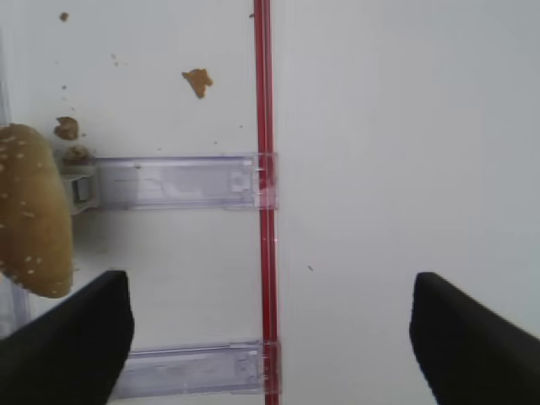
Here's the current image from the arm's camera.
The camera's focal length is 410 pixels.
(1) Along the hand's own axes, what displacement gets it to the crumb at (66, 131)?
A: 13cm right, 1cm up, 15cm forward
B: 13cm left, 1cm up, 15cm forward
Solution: B
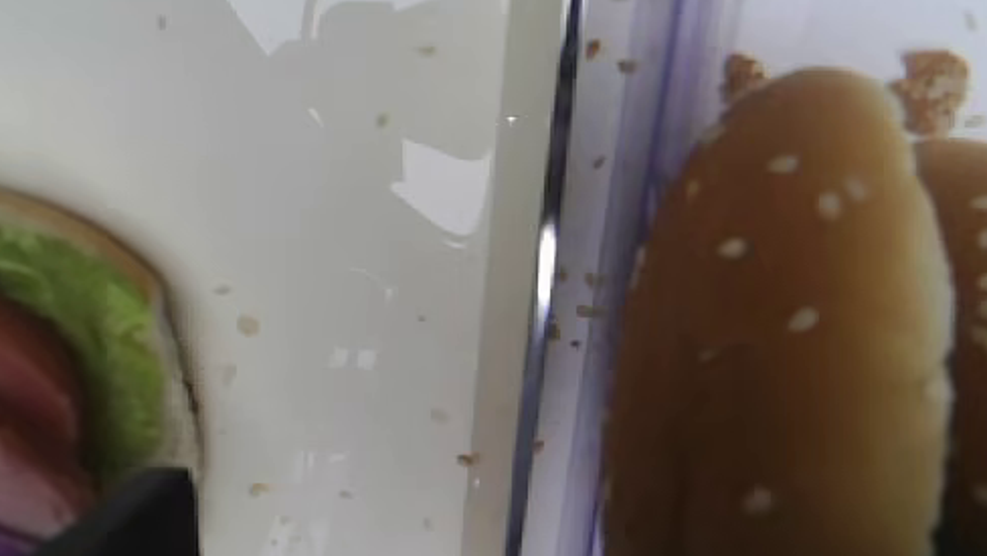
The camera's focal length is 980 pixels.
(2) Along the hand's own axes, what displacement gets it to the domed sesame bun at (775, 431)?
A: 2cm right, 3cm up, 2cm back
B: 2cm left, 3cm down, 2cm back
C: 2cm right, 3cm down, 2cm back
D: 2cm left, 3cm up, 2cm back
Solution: A
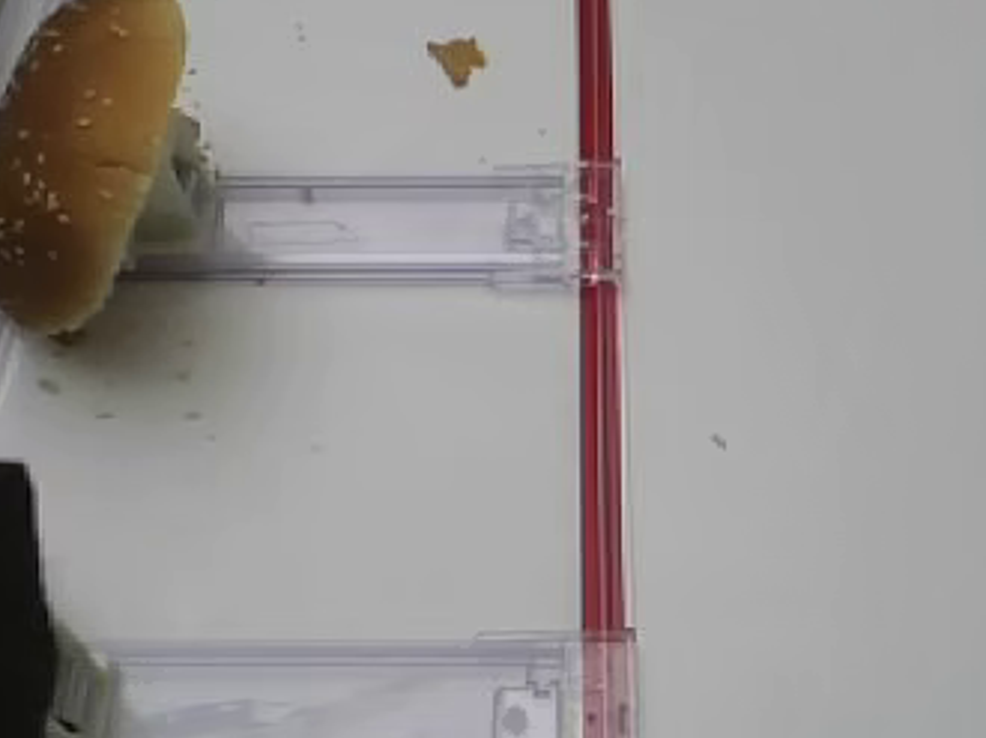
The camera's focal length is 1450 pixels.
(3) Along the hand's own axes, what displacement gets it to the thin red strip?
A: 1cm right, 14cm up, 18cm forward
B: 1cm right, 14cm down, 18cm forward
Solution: B
